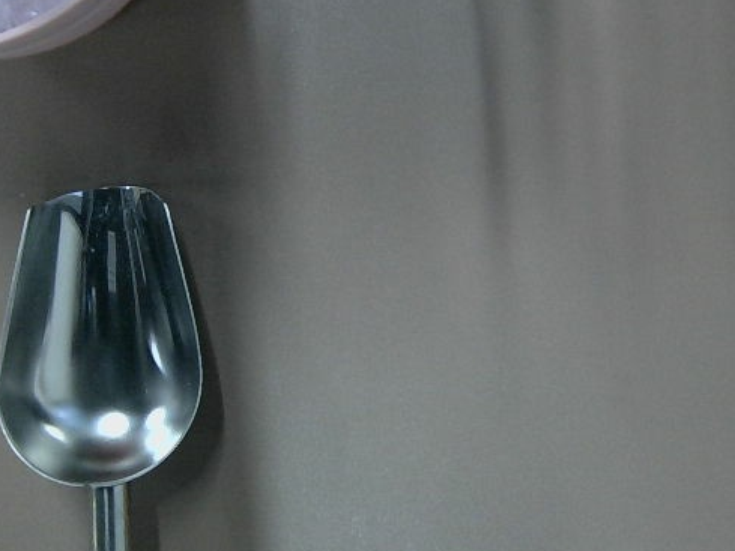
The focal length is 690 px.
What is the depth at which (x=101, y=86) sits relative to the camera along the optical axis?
1.146 feet

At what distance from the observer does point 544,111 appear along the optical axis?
0.343 metres

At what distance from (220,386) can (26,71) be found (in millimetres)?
184

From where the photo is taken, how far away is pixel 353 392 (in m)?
0.346

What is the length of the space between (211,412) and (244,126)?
0.143 metres

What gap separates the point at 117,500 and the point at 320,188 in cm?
17.5

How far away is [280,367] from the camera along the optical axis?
347 mm

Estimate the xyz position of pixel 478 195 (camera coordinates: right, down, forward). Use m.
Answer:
(0.055, -0.039, 0.344)

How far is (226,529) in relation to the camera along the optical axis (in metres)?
0.345

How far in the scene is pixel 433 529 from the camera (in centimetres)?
34.4

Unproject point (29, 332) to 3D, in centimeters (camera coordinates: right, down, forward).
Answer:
(-15.2, 2.6, 31.5)

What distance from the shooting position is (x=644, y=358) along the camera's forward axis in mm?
342

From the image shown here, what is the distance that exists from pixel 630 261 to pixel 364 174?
13.8 centimetres

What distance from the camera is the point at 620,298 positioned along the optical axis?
1.122 feet

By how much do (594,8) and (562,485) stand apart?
237 millimetres

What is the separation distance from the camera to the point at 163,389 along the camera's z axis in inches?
12.66

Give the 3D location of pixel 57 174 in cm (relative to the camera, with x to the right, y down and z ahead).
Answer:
(-15.4, -5.0, 35.1)

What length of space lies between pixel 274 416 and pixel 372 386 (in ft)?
0.168
